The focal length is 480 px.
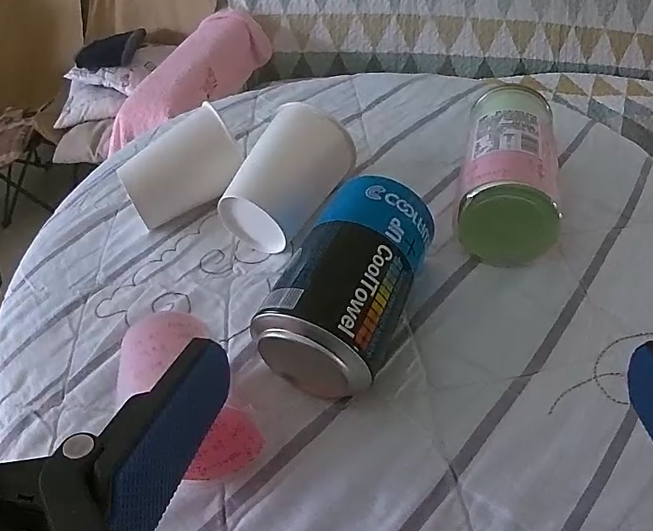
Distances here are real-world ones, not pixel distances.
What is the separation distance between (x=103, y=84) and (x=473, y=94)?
1.20m

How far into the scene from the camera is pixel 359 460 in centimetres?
21.5

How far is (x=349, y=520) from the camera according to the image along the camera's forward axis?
0.19 metres

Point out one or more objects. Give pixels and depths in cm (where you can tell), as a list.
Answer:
- table (511, 454): 20.3 cm
- pink cup (164, 360)

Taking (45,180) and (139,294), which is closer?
(139,294)

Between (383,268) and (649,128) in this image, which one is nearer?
(383,268)

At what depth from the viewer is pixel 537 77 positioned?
3.874ft

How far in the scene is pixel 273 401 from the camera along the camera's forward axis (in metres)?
0.24

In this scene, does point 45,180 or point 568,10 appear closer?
point 568,10

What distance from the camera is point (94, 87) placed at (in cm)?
124.7

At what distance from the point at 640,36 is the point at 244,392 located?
1.47 metres

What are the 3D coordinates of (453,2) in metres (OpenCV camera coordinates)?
(0.330, -0.729, 1.149)

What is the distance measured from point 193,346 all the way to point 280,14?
4.412ft

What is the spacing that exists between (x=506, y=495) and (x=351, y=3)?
130.8 cm

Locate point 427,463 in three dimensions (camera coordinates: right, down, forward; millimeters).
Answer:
(43, 94, 209)

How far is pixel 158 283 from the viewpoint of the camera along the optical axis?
1.035ft

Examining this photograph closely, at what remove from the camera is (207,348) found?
11.0cm

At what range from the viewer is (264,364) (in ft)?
0.86
